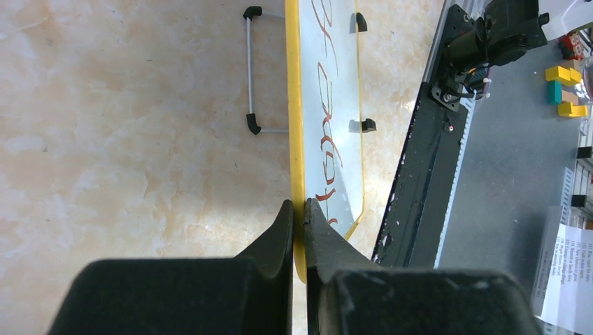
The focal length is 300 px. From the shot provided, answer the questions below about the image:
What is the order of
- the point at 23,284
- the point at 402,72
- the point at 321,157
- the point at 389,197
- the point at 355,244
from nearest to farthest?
the point at 321,157, the point at 23,284, the point at 355,244, the point at 389,197, the point at 402,72

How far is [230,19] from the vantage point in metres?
0.361

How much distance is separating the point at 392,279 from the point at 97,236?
1.083 feet

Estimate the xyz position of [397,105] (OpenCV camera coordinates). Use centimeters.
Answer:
(15.2, -9.8, 47.7)

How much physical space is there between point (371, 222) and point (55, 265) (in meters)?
0.364

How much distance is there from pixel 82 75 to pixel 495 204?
661 millimetres

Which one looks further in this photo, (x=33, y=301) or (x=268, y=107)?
(x=268, y=107)

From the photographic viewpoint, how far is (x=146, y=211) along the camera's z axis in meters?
0.306

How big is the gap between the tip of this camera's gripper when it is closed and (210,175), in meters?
0.215

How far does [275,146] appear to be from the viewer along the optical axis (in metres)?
0.377

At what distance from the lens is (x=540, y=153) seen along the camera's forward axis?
0.653 meters

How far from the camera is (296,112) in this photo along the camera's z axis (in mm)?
138

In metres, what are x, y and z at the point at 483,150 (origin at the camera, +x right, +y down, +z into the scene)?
(0.341, -0.032, 0.562)

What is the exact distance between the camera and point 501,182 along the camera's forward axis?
22.84 inches

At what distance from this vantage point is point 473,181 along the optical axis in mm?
541

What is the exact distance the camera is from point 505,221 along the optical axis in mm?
576

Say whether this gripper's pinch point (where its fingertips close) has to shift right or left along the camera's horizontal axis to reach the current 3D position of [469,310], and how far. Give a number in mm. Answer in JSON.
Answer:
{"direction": "right", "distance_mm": 17}

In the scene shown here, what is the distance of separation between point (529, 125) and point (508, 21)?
0.320 m

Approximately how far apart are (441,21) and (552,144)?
1.335 feet

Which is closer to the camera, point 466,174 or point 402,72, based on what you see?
point 402,72

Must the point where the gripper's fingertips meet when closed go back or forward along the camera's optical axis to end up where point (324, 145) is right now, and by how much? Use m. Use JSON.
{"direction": "forward", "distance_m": 0.043}

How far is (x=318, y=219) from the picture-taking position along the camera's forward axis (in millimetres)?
113

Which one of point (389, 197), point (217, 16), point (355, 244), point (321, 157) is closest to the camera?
point (321, 157)

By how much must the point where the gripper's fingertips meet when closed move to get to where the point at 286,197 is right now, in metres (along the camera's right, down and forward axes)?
(-0.019, 0.019, 0.230)

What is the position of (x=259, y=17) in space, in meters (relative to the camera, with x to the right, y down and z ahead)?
(-0.053, -0.189, 0.378)

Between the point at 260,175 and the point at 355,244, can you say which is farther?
the point at 355,244

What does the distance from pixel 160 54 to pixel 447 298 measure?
0.362m
